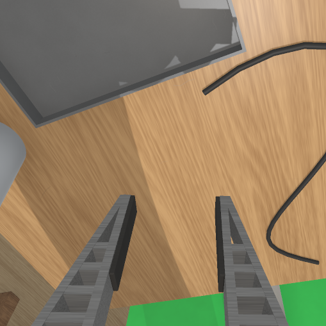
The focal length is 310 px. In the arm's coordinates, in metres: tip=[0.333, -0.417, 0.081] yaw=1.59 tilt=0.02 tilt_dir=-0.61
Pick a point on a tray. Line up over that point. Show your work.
Tray: at (97, 37)
Spot straight below the gripper: (189, 83)
Error right in the picture ≈ -0.064 m
Error up in the picture ≈ 0.033 m
Picture right, in the arm's axes = (cos(yaw), sin(yaw)) = (cos(1.59), sin(1.59)) = (-0.019, 1.000)
Picture up, in the arm's axes = (-sin(yaw), cos(yaw)) = (-1.000, -0.019)
Move = error right * picture right + error up * picture up = -0.064 * (-0.019, 1.000) + 0.033 * (-1.000, -0.019) = (-0.032, -0.065) m
New position = tip + move = (0.333, -0.417) + (-0.032, -0.065) = (0.301, -0.482) m
Length of the move = sqrt((-0.032)^2 + (-0.065)^2) = 0.072 m
Lined up already (within 0.02 m)? 0.072 >= 0.02, so no
